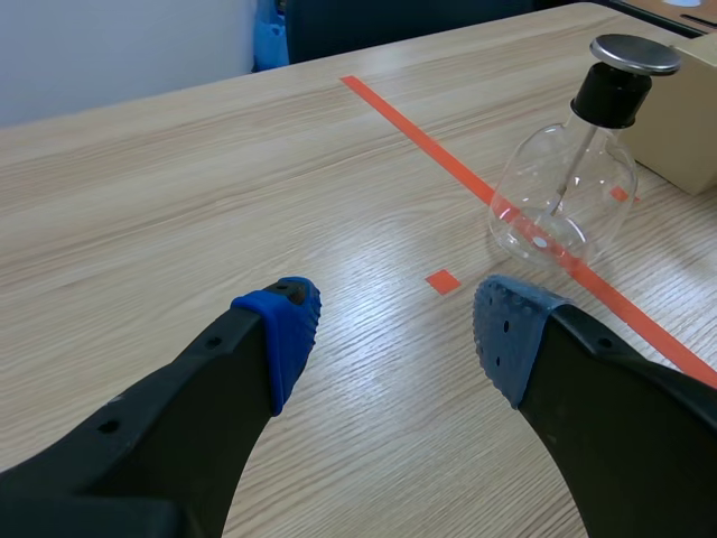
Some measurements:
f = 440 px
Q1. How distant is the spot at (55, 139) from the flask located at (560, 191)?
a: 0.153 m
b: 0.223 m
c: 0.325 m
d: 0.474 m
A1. d

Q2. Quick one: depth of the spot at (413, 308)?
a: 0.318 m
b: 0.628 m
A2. a

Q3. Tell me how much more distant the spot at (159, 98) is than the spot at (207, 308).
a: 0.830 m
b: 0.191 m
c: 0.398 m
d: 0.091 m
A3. b

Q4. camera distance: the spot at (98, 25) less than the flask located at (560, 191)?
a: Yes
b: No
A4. b

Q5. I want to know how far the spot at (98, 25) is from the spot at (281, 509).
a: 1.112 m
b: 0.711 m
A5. a

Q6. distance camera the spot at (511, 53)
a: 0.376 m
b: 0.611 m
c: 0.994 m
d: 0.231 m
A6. b

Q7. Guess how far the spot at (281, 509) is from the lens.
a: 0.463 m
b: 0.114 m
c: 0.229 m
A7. c

